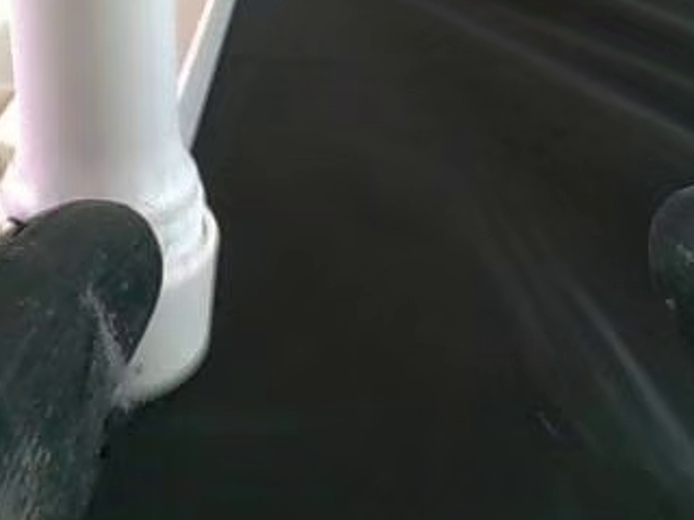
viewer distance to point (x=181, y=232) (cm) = 22
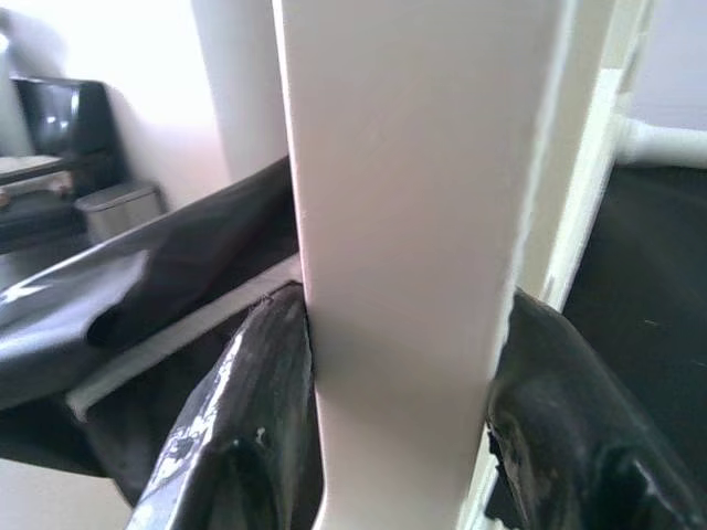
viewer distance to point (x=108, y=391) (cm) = 23
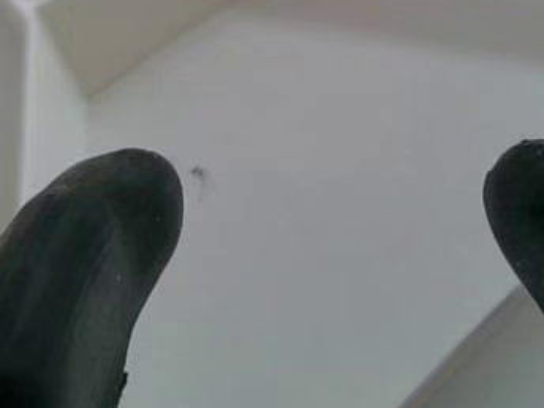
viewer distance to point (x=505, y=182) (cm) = 10
